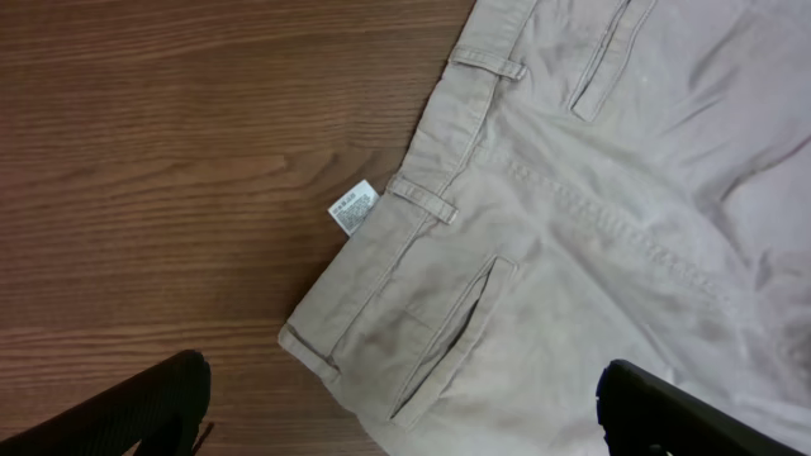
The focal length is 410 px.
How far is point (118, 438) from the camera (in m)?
0.067
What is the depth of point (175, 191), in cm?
31.1
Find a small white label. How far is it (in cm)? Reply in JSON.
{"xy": [350, 209], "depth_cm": 31.0}
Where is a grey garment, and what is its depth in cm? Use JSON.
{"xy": [581, 238], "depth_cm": 30.9}
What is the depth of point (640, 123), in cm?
30.8
